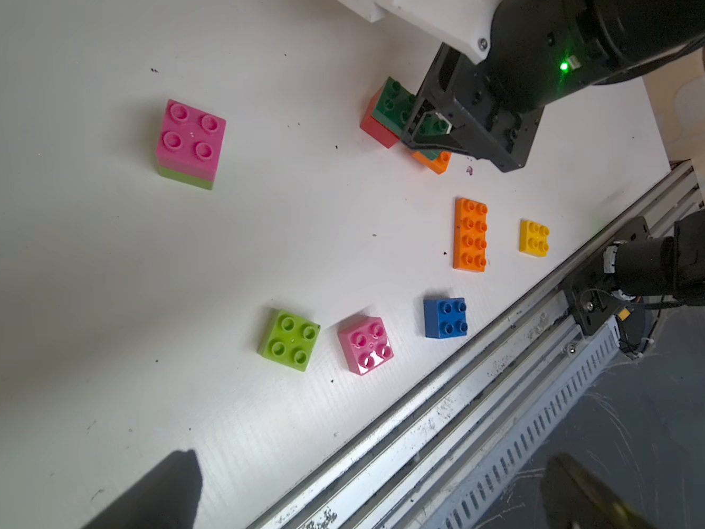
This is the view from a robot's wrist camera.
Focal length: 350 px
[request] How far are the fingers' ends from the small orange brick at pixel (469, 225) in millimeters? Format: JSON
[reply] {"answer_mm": 270}
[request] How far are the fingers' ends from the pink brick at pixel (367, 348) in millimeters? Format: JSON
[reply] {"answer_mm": 170}
